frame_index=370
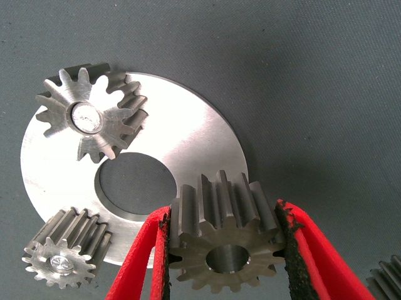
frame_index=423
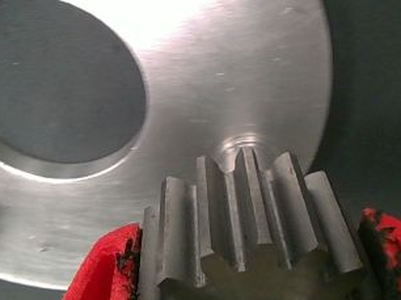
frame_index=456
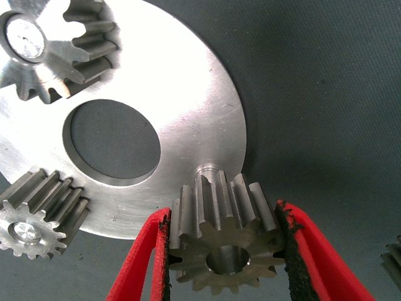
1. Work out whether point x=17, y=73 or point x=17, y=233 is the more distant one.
It would be point x=17, y=233.
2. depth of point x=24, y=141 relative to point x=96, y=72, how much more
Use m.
About 0.032 meters further away.
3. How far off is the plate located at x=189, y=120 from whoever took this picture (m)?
Its depth is about 0.116 meters.
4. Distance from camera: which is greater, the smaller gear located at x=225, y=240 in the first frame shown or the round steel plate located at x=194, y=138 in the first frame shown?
The round steel plate, I'd say.
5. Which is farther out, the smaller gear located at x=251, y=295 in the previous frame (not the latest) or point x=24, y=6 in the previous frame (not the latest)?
point x=24, y=6 in the previous frame (not the latest)
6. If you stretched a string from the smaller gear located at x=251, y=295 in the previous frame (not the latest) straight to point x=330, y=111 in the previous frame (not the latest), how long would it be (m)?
About 0.060 meters.
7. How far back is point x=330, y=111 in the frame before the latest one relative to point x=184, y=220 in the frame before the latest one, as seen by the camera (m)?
by 0.037 meters
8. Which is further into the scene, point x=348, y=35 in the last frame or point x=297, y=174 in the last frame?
I'd go with point x=297, y=174 in the last frame.
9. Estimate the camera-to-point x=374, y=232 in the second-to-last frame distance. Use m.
0.085 meters.
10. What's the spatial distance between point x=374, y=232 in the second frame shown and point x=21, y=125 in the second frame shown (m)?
Estimated: 0.093 meters.
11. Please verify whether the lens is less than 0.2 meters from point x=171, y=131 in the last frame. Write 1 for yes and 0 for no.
1
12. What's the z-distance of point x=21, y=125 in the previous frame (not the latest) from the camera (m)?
I'd say 0.135 meters.
